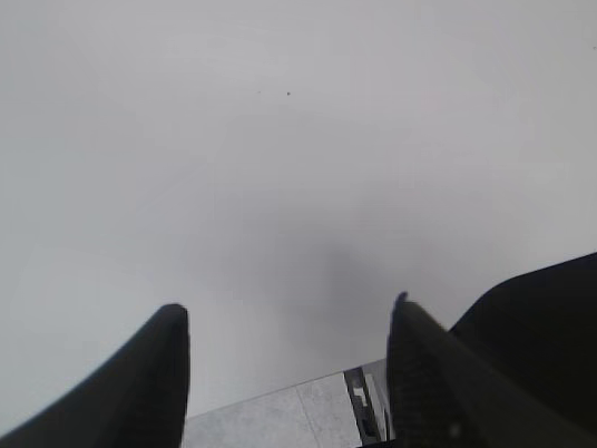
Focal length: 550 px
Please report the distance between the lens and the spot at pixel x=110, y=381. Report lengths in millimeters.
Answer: 86 mm
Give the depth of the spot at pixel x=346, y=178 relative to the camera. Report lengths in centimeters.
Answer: 29.2 cm
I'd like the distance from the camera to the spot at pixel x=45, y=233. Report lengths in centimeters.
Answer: 29.4 cm
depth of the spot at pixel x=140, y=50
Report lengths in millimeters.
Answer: 275 mm
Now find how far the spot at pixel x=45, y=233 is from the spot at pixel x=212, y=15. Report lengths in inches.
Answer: 5.8 in
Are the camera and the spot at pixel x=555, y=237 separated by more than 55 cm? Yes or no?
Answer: no
